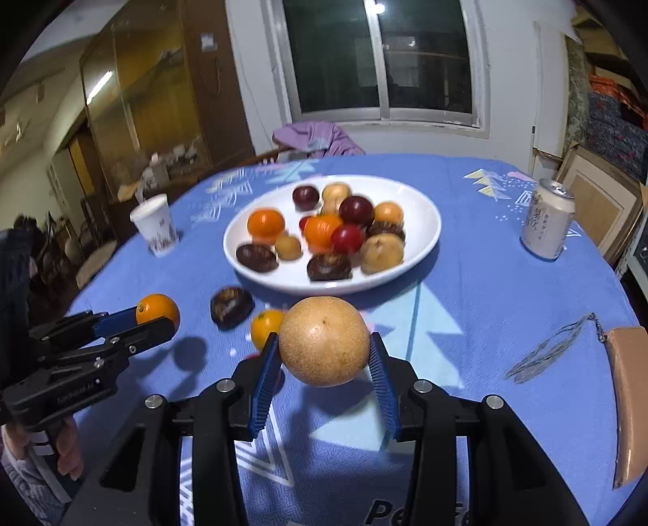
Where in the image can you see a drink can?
(547, 221)

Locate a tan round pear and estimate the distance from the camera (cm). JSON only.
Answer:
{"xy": [324, 352], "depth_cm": 10.4}

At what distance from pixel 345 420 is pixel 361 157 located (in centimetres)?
54.4

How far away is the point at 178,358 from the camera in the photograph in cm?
20.1

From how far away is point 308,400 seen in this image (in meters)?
0.16

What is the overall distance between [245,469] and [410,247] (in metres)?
0.26

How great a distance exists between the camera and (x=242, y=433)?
60 mm

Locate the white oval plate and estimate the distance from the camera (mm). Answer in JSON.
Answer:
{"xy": [425, 211], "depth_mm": 283}

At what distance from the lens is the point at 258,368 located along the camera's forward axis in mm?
87

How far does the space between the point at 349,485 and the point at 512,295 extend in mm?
225

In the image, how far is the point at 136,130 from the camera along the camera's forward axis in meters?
1.17

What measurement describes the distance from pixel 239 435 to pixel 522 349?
0.706 ft

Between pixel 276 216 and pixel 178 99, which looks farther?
pixel 178 99

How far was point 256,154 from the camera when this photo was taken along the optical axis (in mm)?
1416

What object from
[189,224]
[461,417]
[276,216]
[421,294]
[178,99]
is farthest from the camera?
[178,99]

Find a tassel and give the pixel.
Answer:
[555,348]

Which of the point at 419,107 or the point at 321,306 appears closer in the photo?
the point at 321,306

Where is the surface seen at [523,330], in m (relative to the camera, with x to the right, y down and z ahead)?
(0.179, 0.049, 0.168)

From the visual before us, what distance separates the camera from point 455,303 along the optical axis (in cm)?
20.8

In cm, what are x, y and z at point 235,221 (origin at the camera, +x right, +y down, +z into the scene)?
(-11.9, -7.2, 31.0)

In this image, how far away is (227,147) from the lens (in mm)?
1158
